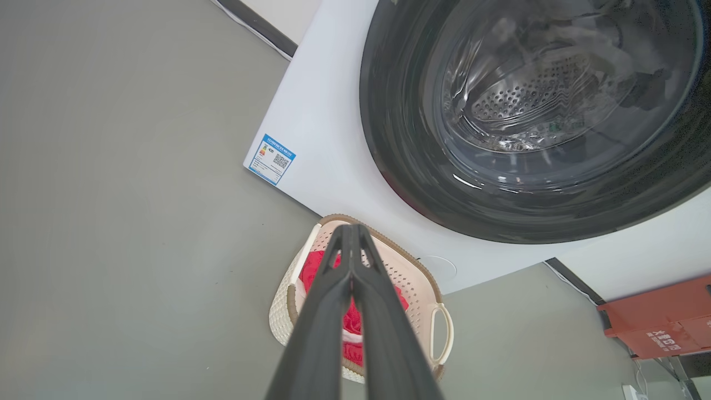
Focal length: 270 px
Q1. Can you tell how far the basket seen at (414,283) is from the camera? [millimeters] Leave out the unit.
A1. 578

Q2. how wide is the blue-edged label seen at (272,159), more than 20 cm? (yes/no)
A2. No

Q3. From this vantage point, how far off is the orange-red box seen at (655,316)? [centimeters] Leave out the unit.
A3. 137.2

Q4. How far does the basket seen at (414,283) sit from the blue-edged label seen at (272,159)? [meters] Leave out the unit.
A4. 0.400

